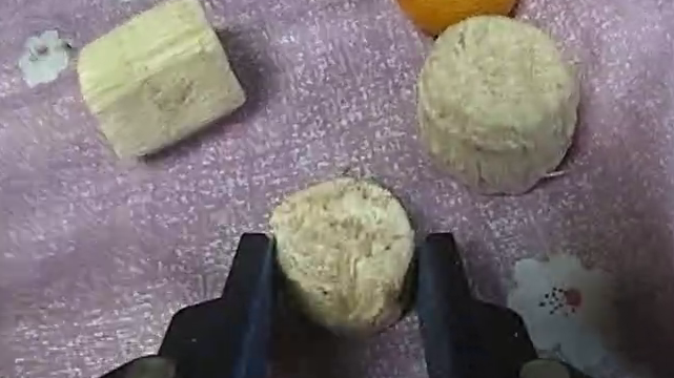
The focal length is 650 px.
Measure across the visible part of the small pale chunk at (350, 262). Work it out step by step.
True span ≈ 3.0 cm
Opposite edges: (329, 180), (368, 332)
Span in pixels = √((368 - 329)² + (332 - 180)²) = 157 px
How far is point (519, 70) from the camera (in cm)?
11.8
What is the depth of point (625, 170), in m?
0.127
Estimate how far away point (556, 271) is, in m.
0.119
